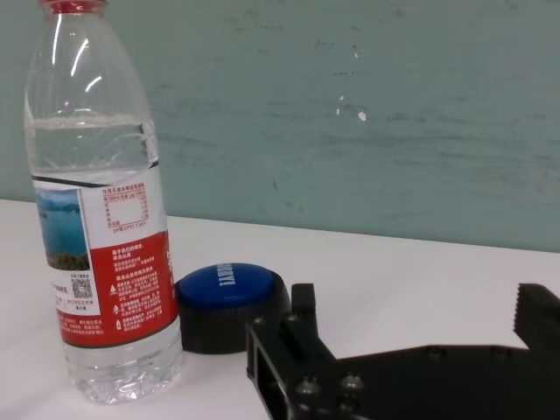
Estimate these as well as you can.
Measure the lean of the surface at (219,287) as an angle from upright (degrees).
75

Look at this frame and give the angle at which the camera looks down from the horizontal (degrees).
15

